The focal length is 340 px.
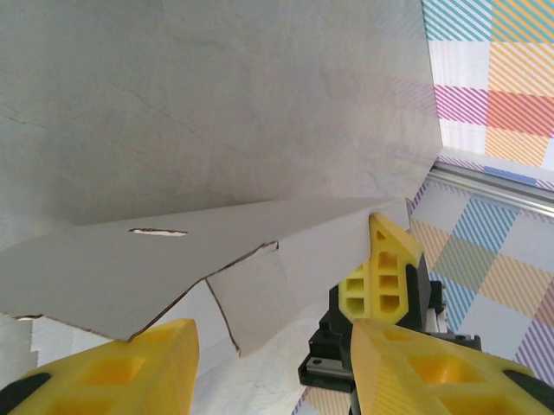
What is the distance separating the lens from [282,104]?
0.309 meters

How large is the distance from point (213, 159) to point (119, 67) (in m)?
0.097

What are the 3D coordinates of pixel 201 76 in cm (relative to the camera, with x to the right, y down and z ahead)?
(-5.0, -9.4, 24.0)

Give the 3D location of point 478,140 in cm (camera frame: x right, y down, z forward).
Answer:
(36.8, -12.2, 60.1)

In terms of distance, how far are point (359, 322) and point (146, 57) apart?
0.653ft

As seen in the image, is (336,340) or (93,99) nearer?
(93,99)

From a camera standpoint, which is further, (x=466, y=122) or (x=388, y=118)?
(x=466, y=122)

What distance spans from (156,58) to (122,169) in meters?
0.074

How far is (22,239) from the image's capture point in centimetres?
19.5

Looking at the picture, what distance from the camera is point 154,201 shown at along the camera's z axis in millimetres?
249

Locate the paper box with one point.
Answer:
[156,264]

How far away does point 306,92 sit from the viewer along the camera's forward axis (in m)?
0.327

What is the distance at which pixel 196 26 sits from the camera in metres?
0.223

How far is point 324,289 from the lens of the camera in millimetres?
151

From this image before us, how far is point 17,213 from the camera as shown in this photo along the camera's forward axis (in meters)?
0.188

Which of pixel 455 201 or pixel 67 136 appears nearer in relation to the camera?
pixel 67 136

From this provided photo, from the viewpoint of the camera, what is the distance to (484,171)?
0.674 metres

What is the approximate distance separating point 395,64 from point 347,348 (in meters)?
0.370
